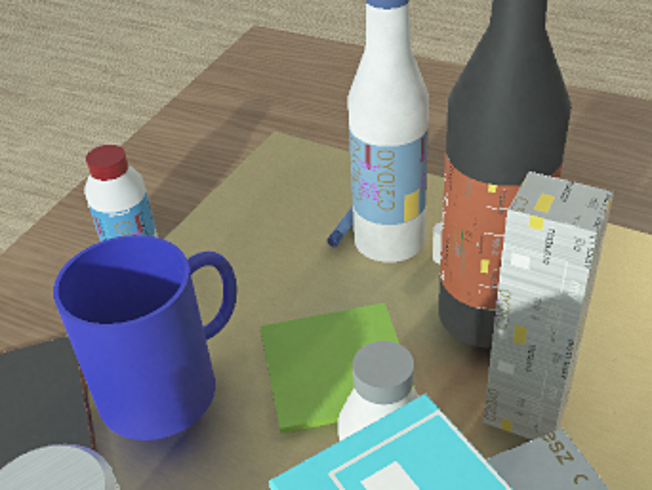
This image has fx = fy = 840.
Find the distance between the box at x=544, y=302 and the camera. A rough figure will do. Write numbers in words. Forty-seven centimetres.
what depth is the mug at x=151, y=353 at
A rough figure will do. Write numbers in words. Fifty-two centimetres.
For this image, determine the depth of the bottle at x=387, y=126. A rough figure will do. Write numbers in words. Sixty centimetres.
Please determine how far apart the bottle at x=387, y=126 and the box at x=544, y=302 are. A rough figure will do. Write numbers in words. Twenty centimetres.
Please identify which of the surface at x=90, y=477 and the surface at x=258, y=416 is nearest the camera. The surface at x=90, y=477.
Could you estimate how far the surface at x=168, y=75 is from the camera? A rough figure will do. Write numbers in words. Two hundred fifty-seven centimetres.
